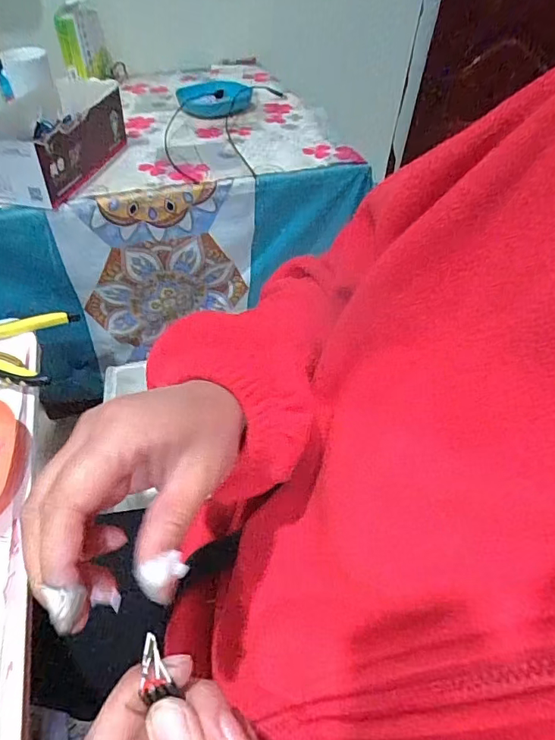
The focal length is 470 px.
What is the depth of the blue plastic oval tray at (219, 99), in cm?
94.0
